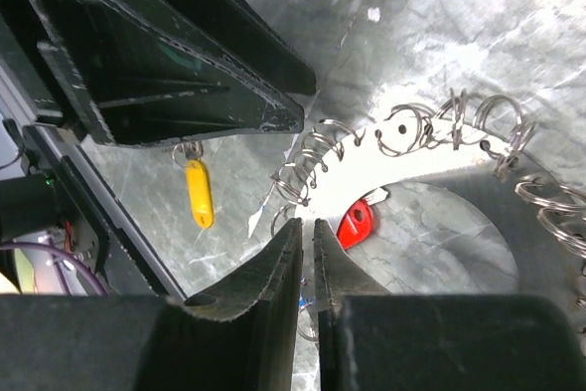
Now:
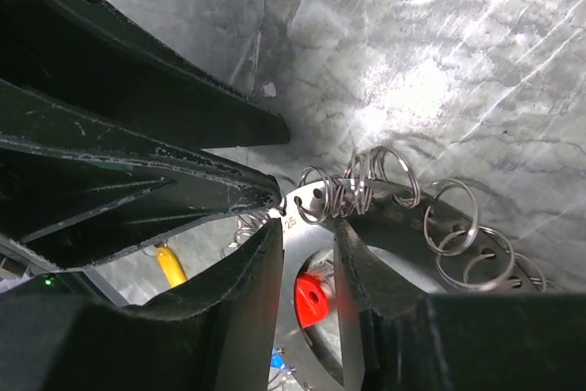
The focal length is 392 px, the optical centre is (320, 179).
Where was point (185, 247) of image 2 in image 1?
[220, 163]
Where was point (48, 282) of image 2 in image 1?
[46, 182]
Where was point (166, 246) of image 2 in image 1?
[199, 160]
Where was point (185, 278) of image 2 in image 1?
[208, 195]
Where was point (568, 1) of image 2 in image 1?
out of view
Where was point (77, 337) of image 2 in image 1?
on the gripper
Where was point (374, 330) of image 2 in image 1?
on the gripper
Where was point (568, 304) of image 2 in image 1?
on the gripper
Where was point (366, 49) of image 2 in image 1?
out of view
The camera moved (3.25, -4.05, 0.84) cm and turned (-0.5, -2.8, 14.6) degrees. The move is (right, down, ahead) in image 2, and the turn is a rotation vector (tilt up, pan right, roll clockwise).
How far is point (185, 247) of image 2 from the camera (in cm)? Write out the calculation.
In image 1: (220, 163)
Lens distortion: small
Corrected for the turn = (220, 163) rotated by (0.5, 2.8, -14.6) degrees = (239, 183)
Shift in y = 183 - 247 = -64 px
Pixels from centre = 183 - 179 = 4 px
Depth = (focal length · move down - pixels from centre · move ahead) / shift = (392 · (-4.05) - 4 · 0.84) / (-64) = (-1587.6 - 3.36) / (-64) = -1590.96 / (-64) = 24.9 cm
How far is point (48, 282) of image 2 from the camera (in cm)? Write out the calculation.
In image 1: (46, 182)
Lens distortion: small
Corrected for the turn = (46, 182) rotated by (0.5, 2.8, -14.6) degrees = (82, 243)
Shift in y = 243 - 282 = -39 px
Pixels from centre = 243 - 179 = 64 px
Depth = (focal length · move down - pixels from centre · move ahead) / shift = (392 · (-4.05) - 64 · 0.84) / (-39) = (-1587.6 - 53.76) / (-39) = -1641.36 / (-39) = 42.1 cm
